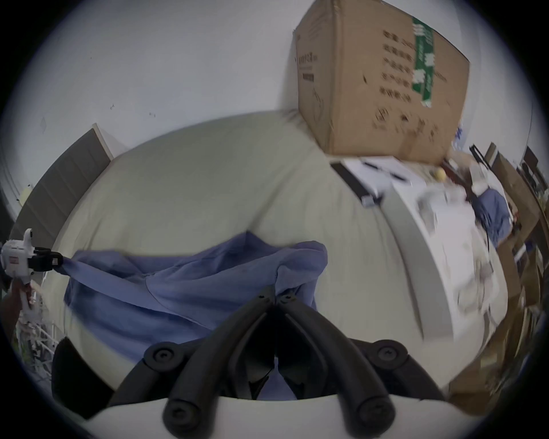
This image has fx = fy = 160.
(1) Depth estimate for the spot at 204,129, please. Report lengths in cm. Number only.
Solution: 69.7
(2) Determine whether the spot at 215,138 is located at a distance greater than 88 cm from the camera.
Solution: no
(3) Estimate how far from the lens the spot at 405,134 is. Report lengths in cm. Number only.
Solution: 34.1
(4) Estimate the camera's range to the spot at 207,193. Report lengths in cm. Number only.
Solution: 34.5
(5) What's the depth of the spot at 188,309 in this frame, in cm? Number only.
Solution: 17.5
